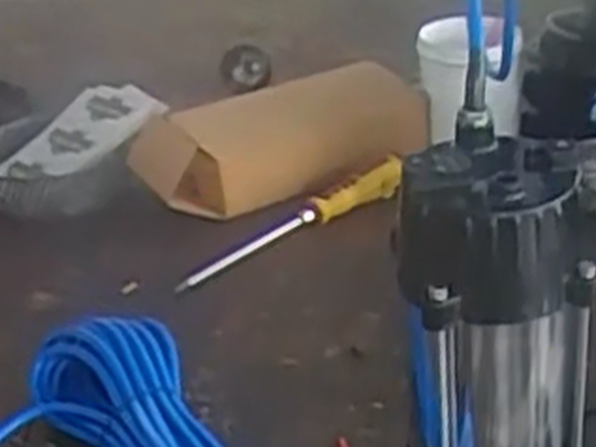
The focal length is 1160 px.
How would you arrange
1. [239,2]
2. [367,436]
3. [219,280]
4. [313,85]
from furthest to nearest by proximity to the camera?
[239,2] → [313,85] → [219,280] → [367,436]

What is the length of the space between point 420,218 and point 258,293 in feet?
1.157

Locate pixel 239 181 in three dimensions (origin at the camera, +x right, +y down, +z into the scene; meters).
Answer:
(-0.049, -0.036, 1.011)

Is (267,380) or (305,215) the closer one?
(267,380)

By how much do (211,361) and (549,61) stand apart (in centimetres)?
41.5

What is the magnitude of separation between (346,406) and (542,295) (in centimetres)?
28.1

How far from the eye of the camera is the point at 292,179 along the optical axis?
3.428 feet

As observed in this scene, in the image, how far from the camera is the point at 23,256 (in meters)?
0.970

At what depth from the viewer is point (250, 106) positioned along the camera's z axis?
40.24 inches

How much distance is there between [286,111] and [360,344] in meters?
0.280

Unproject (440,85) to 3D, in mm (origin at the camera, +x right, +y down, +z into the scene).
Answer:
(130, -126, 1056)

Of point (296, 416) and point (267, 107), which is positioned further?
point (267, 107)

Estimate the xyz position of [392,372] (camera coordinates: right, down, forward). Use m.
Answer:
(0.064, 0.102, 0.792)

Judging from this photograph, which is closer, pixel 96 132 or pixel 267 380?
pixel 267 380

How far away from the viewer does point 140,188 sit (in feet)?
3.222

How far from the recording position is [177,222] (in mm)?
965

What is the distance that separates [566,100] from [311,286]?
30.2 centimetres

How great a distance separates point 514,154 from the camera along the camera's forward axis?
0.564 metres

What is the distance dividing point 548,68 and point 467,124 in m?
0.459

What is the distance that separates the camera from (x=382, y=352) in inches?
31.70

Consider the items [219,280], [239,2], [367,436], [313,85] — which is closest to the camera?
[367,436]

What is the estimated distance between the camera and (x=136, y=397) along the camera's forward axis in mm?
733

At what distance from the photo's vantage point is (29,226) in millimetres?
1005
